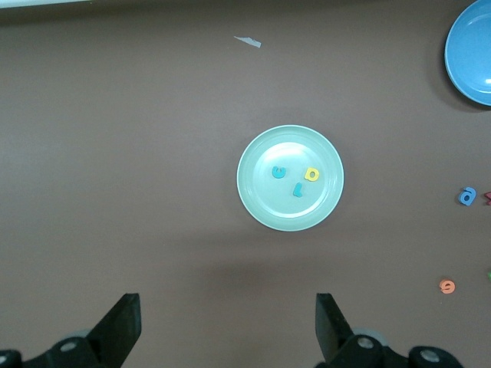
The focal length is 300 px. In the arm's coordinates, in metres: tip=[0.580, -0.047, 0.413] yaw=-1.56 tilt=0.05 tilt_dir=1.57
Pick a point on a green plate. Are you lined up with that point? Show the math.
Green plate: at (290, 174)
Spot straight below the gripper: (253, 201)
Gap right in the image: about 0.071 m
Gap up in the image: about 0.049 m
Image right, in the arm's axes = (cos(yaw), sin(yaw)) = (cos(-1.56), sin(-1.56)) = (0.011, -1.000)
Image up, in the arm's axes = (-sin(yaw), cos(yaw)) = (1.000, 0.011)
Move = gap right * image right + gap up * image up = 0.071 * (0.011, -1.000) + 0.049 * (1.000, 0.011) = (0.050, -0.070) m
New position = tip + move = (0.580, -0.047) + (0.050, -0.070) = (0.630, -0.117) m
Distance to move = sqrt(0.050^2 + (-0.070)^2) = 0.086 m
Lined up (within 0.02 m)? 0.086 >= 0.02, so no
